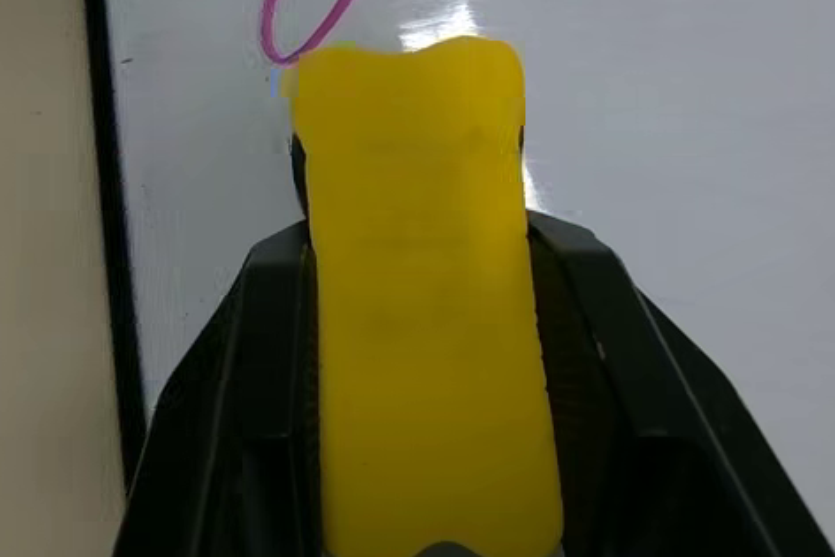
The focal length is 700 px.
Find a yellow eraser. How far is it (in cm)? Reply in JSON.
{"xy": [436, 419], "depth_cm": 7.5}
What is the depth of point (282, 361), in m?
0.067
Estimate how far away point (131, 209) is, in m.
0.126
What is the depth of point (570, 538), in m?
0.072
